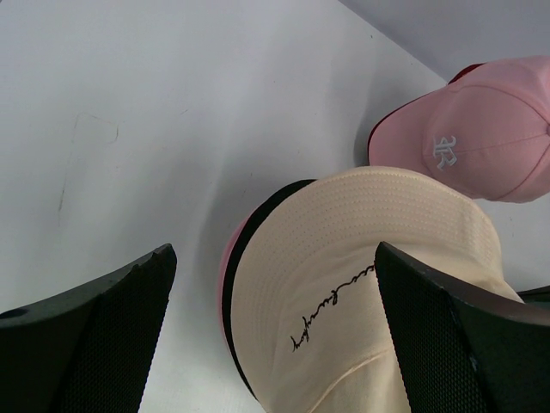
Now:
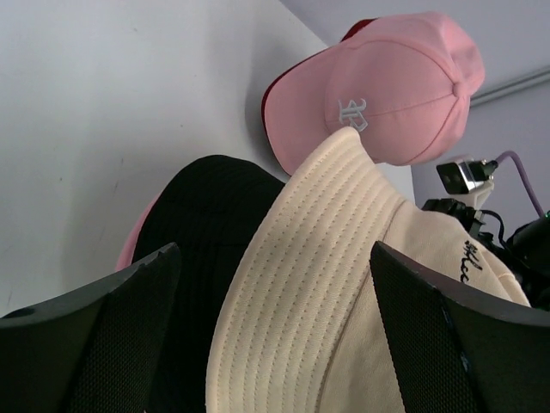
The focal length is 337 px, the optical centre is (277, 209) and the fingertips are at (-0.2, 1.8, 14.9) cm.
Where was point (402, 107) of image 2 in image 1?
[489, 145]
